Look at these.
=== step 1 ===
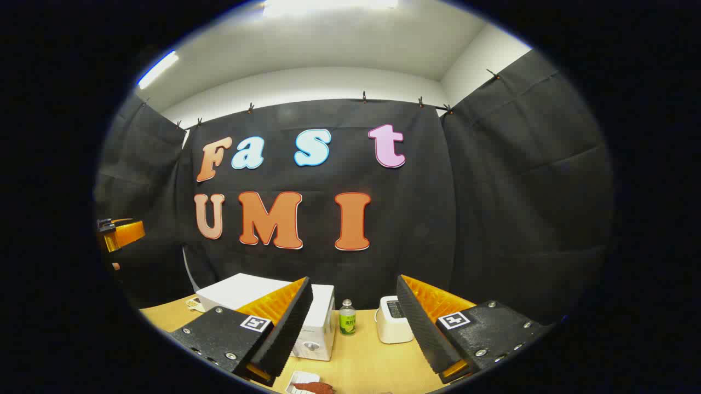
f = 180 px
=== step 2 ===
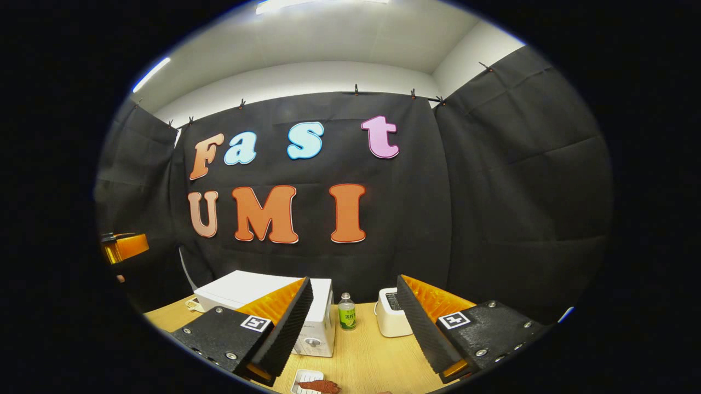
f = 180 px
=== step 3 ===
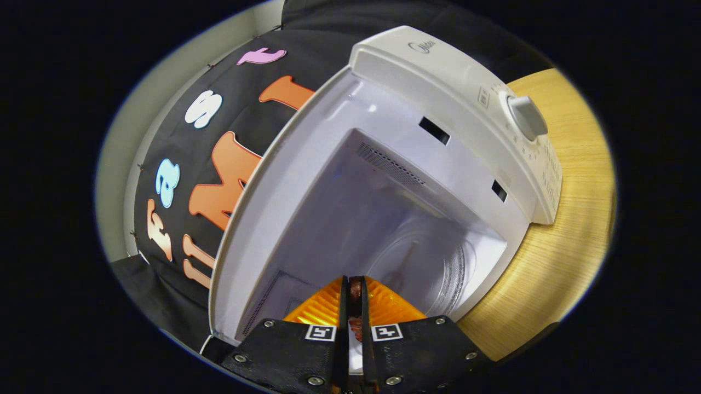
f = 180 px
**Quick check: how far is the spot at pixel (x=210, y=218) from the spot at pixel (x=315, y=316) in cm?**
Around 58.6 cm.

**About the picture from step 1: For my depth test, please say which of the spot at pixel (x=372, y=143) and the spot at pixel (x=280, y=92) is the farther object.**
The spot at pixel (x=280, y=92) is the farther one.

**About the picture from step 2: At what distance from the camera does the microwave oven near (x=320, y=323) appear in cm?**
Depth: 29.1 cm.

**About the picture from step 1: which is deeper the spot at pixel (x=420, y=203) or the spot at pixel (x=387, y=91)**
The spot at pixel (x=387, y=91), I'd say.

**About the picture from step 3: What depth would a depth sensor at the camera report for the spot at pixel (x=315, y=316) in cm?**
About 7.6 cm from the camera.

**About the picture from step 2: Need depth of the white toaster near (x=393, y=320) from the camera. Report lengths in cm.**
Estimated at 38.9 cm.

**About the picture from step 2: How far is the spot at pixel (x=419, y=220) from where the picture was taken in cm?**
77.5 cm or so.

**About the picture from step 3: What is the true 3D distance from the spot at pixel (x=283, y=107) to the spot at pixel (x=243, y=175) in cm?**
roughly 27.2 cm

